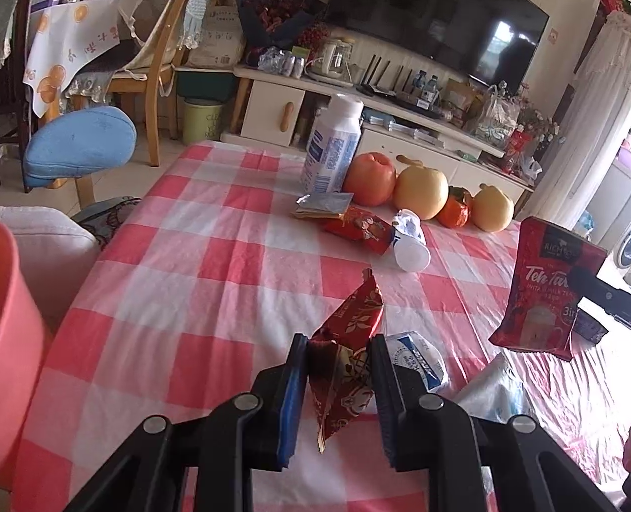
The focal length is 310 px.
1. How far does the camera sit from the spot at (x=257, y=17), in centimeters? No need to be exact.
The depth is 102 cm.
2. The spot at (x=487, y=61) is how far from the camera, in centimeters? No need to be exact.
About 128 cm.
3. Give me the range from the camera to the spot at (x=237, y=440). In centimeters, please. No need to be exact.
The depth is 6 cm.
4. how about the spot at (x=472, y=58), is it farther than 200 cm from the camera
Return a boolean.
false
